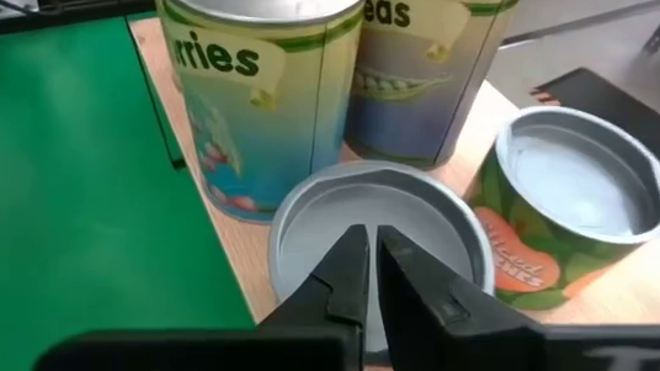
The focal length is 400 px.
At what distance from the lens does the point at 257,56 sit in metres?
0.122

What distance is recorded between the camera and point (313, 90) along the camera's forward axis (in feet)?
0.456

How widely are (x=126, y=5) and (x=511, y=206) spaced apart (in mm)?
615

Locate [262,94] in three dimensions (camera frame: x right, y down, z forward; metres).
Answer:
(-0.022, -0.030, 0.134)

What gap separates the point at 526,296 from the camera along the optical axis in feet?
0.530

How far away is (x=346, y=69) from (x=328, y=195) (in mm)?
46

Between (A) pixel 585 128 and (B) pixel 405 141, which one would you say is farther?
(B) pixel 405 141

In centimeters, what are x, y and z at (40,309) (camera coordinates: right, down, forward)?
(-22.1, 9.5, 31.1)

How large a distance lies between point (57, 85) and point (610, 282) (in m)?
0.560

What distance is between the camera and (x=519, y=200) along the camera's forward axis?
0.132 m

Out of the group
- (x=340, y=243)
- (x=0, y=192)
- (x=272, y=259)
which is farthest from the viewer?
(x=0, y=192)

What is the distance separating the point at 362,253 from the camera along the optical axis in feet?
0.285

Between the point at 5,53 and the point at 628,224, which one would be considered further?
the point at 5,53

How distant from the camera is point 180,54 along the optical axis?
0.437 ft

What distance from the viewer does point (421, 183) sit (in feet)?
0.448

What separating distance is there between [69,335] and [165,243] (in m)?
0.094

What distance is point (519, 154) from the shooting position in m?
0.149
